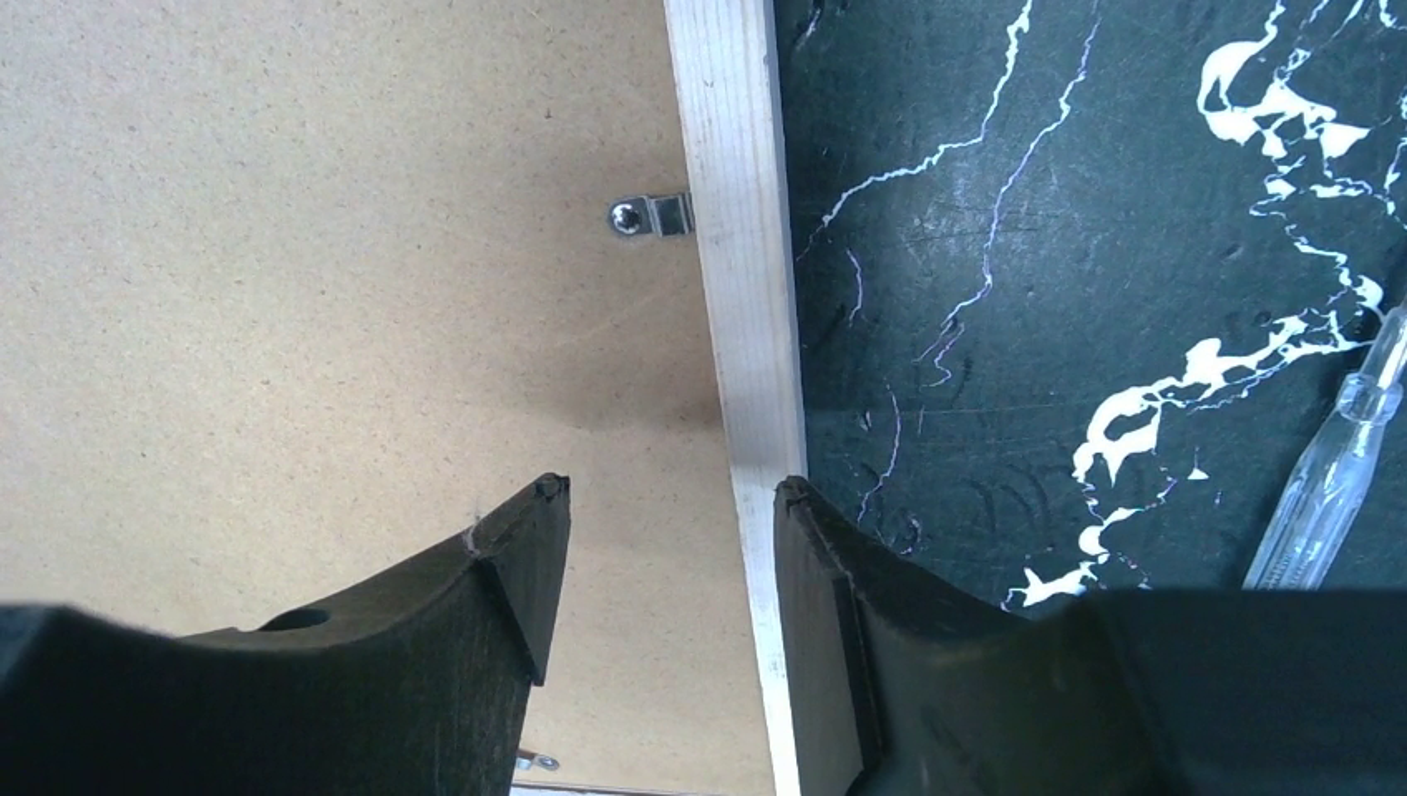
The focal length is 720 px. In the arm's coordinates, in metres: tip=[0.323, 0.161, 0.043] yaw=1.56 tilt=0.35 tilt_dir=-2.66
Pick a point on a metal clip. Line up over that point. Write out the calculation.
Metal clip: pixel (642, 214)
Spot straight below the gripper: (683, 437)
Gap right in the image ~ -0.008 m
Gap up in the image ~ 0.052 m
Image right, in the arm's axes = (cos(yaw), sin(yaw)) = (cos(1.56), sin(1.56)) = (0.011, 1.000)
Image up, in the arm's axes = (-sin(yaw), cos(yaw)) = (-1.000, 0.011)
Move = gap right * image right + gap up * image up = -0.008 * (0.011, 1.000) + 0.052 * (-1.000, 0.011) = (-0.052, -0.007) m
Goal = tip + move = (0.323, 0.161) + (-0.052, -0.007) = (0.271, 0.154) m
Distance to move = sqrt((-0.052)**2 + (-0.007)**2) = 0.052 m
Lined up before the move (within 0.02 m)? 0.052 >= 0.02, so no
